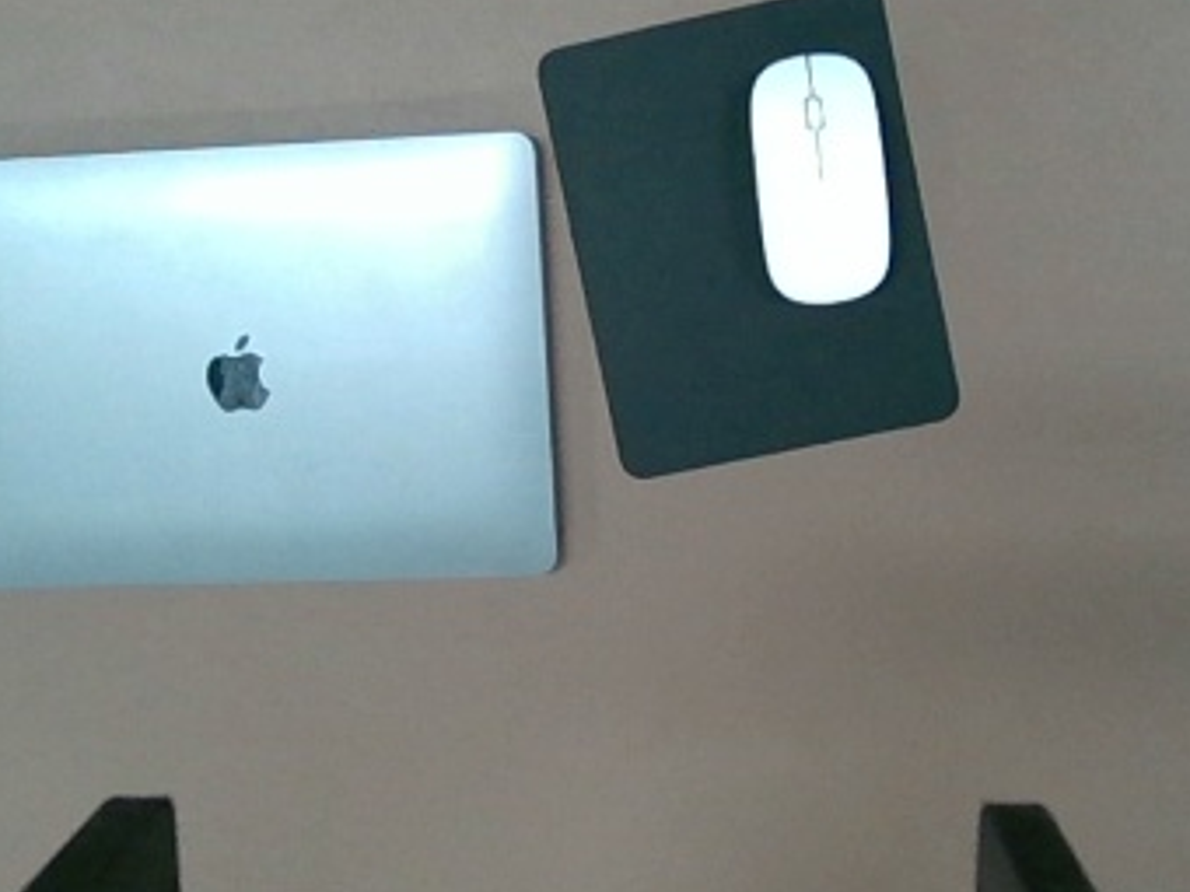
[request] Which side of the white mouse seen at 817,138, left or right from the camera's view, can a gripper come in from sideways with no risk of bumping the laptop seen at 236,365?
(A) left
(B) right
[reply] (B)
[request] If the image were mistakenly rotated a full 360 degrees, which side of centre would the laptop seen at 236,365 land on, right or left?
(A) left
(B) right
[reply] (A)
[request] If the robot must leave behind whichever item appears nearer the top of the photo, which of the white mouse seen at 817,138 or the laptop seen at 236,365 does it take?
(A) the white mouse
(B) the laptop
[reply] (B)
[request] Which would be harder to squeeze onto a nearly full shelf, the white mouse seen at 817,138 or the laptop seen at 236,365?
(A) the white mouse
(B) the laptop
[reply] (B)
